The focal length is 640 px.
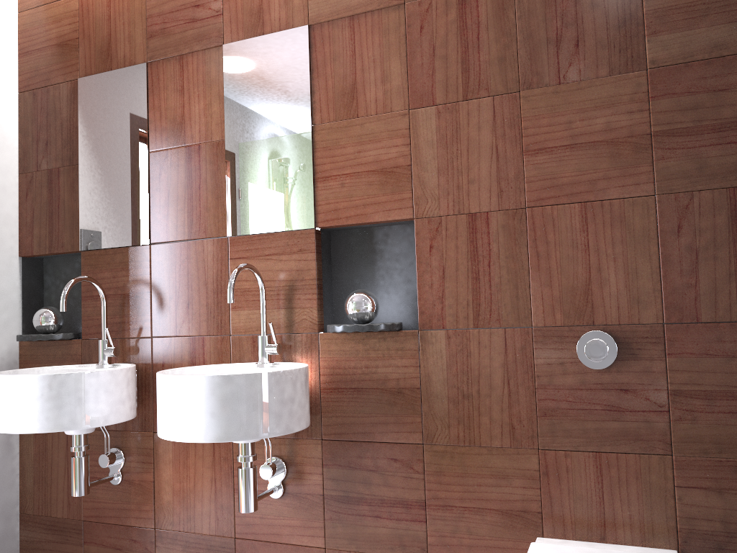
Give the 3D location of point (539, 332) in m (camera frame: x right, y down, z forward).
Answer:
(0.45, 0.15, 1.67)

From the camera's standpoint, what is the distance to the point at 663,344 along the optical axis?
156 centimetres

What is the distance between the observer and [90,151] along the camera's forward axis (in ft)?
7.55

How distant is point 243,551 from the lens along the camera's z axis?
199cm

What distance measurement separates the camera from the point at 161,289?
7.08 ft

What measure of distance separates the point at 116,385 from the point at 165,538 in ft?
1.85

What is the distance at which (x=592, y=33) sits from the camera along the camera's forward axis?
5.43ft

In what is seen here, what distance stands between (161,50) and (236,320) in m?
0.97

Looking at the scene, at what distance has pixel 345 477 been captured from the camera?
1.87 metres

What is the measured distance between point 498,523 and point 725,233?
93cm

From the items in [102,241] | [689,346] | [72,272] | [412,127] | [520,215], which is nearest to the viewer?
[689,346]

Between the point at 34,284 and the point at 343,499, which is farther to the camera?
the point at 34,284

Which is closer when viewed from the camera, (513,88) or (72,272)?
(513,88)

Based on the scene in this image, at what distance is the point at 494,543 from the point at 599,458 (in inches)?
14.5

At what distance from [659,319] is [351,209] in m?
0.89

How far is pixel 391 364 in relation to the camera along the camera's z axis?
183 cm

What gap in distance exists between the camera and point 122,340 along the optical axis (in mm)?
2212

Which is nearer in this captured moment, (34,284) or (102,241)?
(102,241)

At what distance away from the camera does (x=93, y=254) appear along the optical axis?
89.7 inches

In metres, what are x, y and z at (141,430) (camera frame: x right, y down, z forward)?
(-0.77, 0.52, 2.16)

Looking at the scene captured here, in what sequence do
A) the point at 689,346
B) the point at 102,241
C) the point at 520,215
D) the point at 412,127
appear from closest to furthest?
1. the point at 689,346
2. the point at 520,215
3. the point at 412,127
4. the point at 102,241

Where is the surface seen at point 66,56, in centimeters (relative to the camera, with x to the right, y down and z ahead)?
(-112, -82, 237)

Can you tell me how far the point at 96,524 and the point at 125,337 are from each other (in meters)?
0.66
